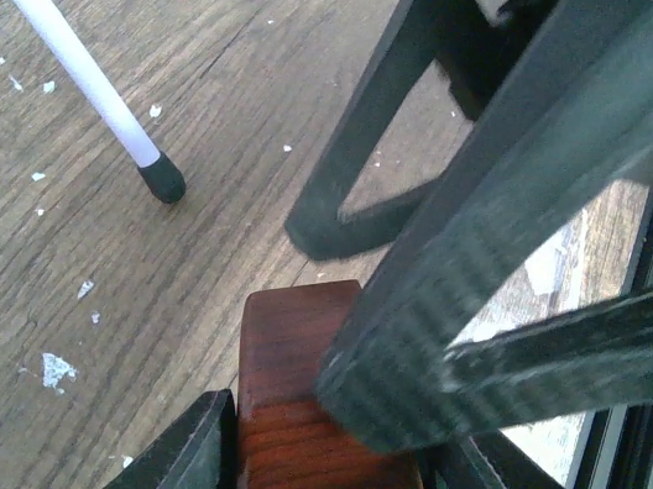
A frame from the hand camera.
<question>i need the depth for the point at (335,353)
(Unit: inches) Just the number.</question>
<answer>2.5</answer>
<question>i need the depth for the point at (104,254)
(Unit: inches) Just the number.</question>
<answer>10.4</answer>
<question>i need the depth for the point at (233,36)
(Unit: inches) Just the number.</question>
<answer>13.1</answer>
